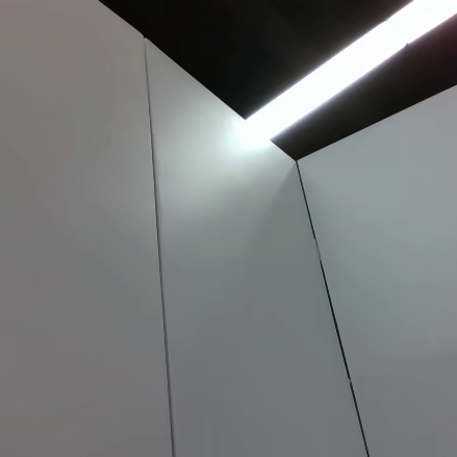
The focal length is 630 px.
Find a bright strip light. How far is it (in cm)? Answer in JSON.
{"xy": [354, 57], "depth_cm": 249.8}
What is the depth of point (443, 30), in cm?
278.0
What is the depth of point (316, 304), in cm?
100.1
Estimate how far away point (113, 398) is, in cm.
54.9
